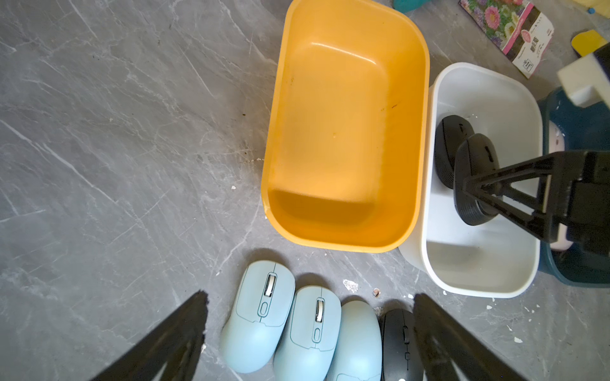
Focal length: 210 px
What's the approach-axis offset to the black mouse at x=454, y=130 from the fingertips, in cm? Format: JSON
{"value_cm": 22.0}

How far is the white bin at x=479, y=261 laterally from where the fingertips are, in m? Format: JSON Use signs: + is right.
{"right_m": 0.237}

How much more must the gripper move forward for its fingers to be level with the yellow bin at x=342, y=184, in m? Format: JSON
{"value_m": 0.179}

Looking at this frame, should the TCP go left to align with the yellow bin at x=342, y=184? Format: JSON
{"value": false}

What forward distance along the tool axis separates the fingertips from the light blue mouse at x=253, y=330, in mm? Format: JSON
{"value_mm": 61}

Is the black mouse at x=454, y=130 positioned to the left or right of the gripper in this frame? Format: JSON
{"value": "right"}

